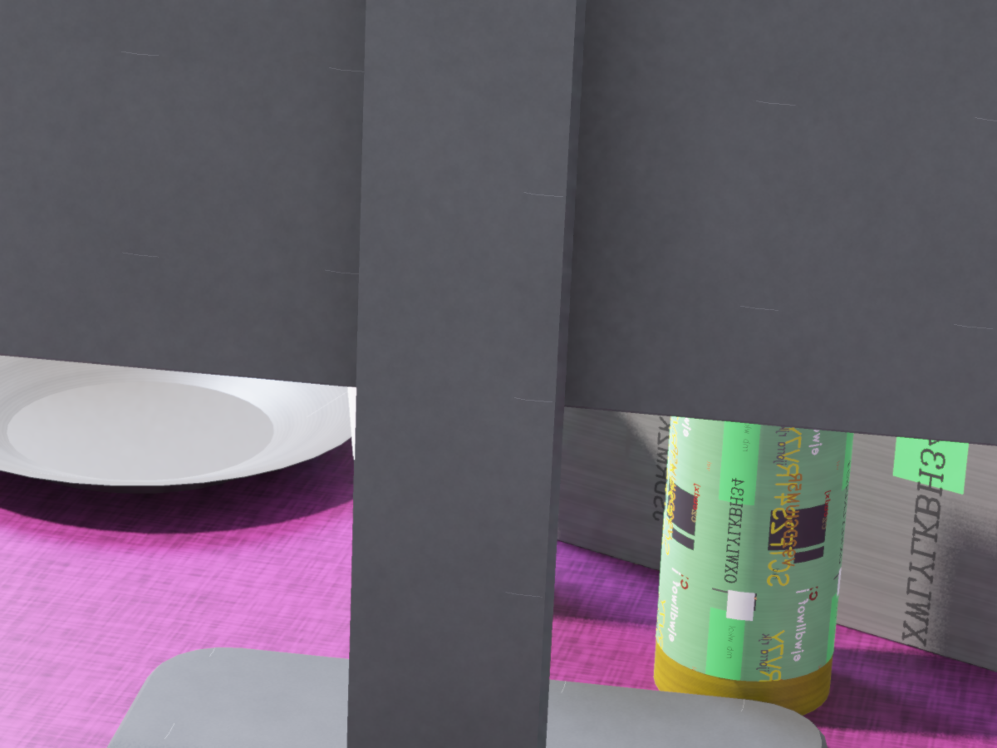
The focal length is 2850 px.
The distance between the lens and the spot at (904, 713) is 94cm.
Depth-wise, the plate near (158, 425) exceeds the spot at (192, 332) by 33cm.
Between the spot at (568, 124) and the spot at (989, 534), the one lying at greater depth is the spot at (989, 534).
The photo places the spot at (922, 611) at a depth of 98cm.
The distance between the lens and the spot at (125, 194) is 80cm.
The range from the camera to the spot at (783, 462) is 90cm.
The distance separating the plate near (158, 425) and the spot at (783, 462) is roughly 33cm.
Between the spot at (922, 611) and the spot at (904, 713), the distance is 5cm.
